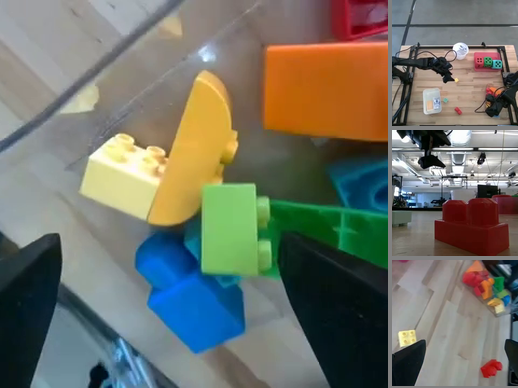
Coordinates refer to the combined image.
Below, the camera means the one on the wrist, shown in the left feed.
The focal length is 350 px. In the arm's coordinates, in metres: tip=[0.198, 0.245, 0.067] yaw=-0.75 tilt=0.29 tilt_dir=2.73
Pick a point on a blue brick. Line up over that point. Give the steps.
Blue brick: pixel (191, 290)
Spot straight below the gripper: (198, 196)
Error right in the picture ≈ 0.001 m
Error up in the picture ≈ -0.048 m
Picture right, in the arm's axes = (cos(yaw), sin(yaw)) = (cos(-0.75), sin(-0.75)) = (0.732, -0.682)
Picture up, in the arm's axes = (-sin(yaw), cos(yaw)) = (0.682, 0.732)
Move = error right × picture right + error up × picture up = 0.001 × (0.732, -0.682) + (-0.048) × (0.682, 0.732) = (-0.032, -0.036) m
Target = tip + move = (0.198, 0.245) + (-0.032, -0.036) = (0.166, 0.209) m
Length of the move = √((-0.032)² + (-0.036)²) = 0.048 m
Already lined up (within 0.02 m)? 0.048 ≥ 0.02, so no
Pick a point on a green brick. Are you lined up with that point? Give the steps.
Green brick: pixel (231, 229)
Spot straight below the gripper: (198, 196)
Error right in the picture ≈ 0.015 m
Error up in the picture ≈ -0.001 m
Picture right, in the arm's axes = (cos(yaw), sin(yaw)) = (cos(-0.75), sin(-0.75)) = (0.732, -0.682)
Picture up, in the arm's axes = (-sin(yaw), cos(yaw)) = (0.682, 0.732)
Move = error right × picture right + error up × picture up = 0.015 × (0.732, -0.682) + (-0.001) × (0.682, 0.732) = (0.010, -0.011) m
Target = tip + move = (0.198, 0.245) + (0.010, -0.011) = (0.208, 0.234) m
Length of the move = √(0.010² + (-0.011)²) = 0.015 m
Lined up (within 0.02 m)? 0.015 < 0.02, so yes
